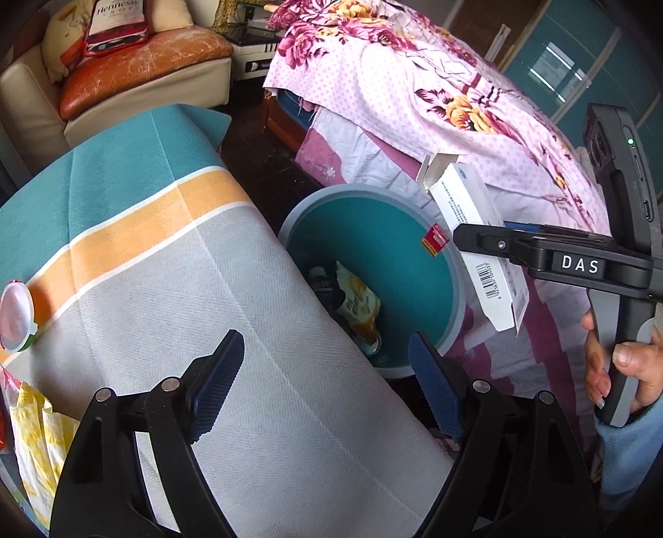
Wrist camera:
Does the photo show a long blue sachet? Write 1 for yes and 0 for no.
0
How far is the box from where the picture was taken? Reply in plain English.
That's 15.1 cm.
Give a pixel on a teal bin, and its distance along the optical axis in cm.
(398, 257), 39.1 cm
